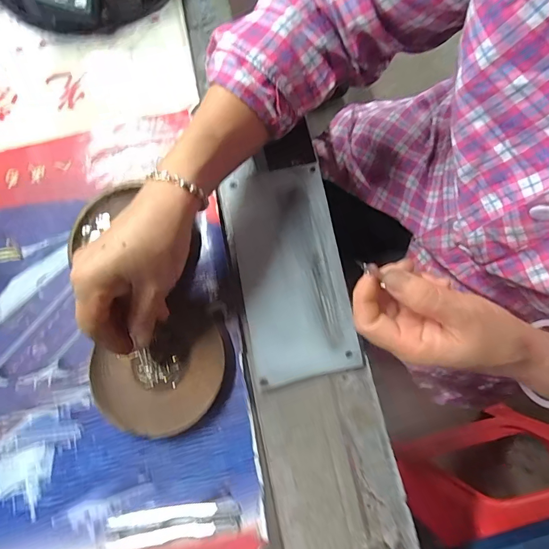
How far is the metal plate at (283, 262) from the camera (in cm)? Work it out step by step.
Opposite edges: (249, 161), (300, 381)
Actual span ≈ 20.9 cm
Apparent span = √((300 − 249)² + (381 − 161)²) = 226 px
Focal length ≈ 380 px
Depth = focal length × actual span / apparent span = 380 × 20.9 / 226 = 35.1 cm
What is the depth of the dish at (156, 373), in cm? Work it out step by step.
Opposite edges: (183, 298), (182, 433)
Actual span ≈ 11.8 cm
Apparent span = √((183 − 182)² + (433 − 298)²) = 135 px
Depth = focal length × actual span / apparent span = 380 × 11.8 / 135 = 33.2 cm
